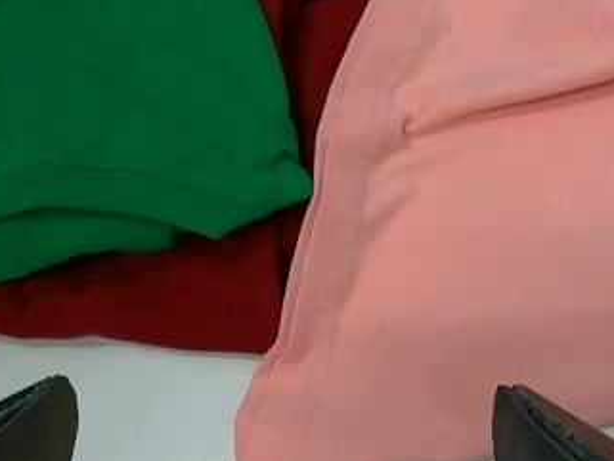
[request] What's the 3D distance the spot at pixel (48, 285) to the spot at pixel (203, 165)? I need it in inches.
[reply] 4.0 in.
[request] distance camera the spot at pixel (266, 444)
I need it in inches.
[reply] 12.7 in.
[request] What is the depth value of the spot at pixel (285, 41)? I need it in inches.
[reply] 15.7 in.
